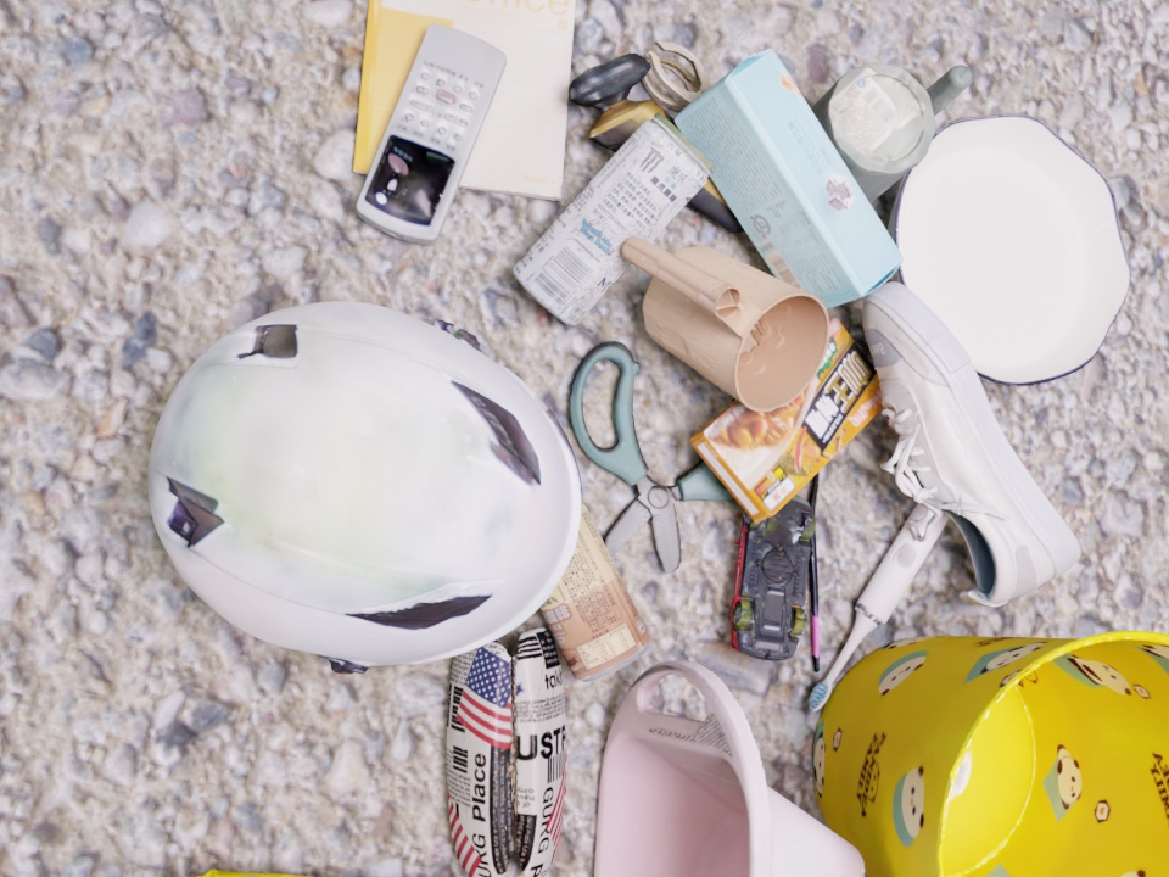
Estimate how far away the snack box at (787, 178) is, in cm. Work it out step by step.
Edge pixels: (720, 79), (859, 299)
Physical span across the view ≈ 17.9 cm
Apparent span = √((859 - 720)² + (299 - 79)²) = 260 px
Focal length ≈ 1120 px
Depth = focal length · physical span / apparent span = 1120 · 17.9 / 260 = 77.1 cm
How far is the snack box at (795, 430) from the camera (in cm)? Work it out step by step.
Edge pixels: (722, 485), (869, 362)
Physical span across the view ≈ 13.6 cm
Apparent span = √((869 - 722)² + (485 - 362)²) = 192 px
Depth = focal length · physical span / apparent span = 1120 · 13.6 / 192 = 79.3 cm
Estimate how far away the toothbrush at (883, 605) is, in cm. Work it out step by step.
Edge pixels: (935, 509), (812, 713)
Physical span across the view ≈ 17.5 cm
Apparent span = √((935 - 812)² + (713 - 509)²) = 238 px
Depth = focal length · physical span / apparent span = 1120 · 17.5 / 238 = 82.4 cm
